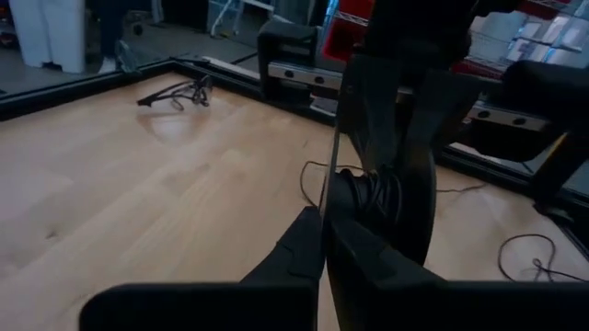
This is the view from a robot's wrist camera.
Prompt: In this picture, how far from the camera is the point at 86,15?
A. 2143 millimetres
B. 3825 millimetres
C. 6828 millimetres
Response: A.

Prompt: What's the as-the-crow-flies distance from the point at 456,59 to the point at 30,131?
A. 1751 millimetres
B. 196 millimetres
C. 406 millimetres
D. 843 millimetres
Response: C.

Prompt: Given 200 millimetres, is the point at 415,145 nearer the camera than that?
A. Yes
B. No
Response: A.

Prompt: camera distance: the point at 116,105 less than the point at 30,131?
A. Yes
B. No
Response: B.

Prompt: Based on this photo, what's the distance between the point at 86,15 and the point at 139,248?
A. 2644 millimetres
B. 4806 millimetres
C. 8734 millimetres
D. 1455 millimetres
Response: A.

Prompt: What's the camera's distance to the point at 456,59?
A. 306 millimetres
B. 174 millimetres
Response: B.

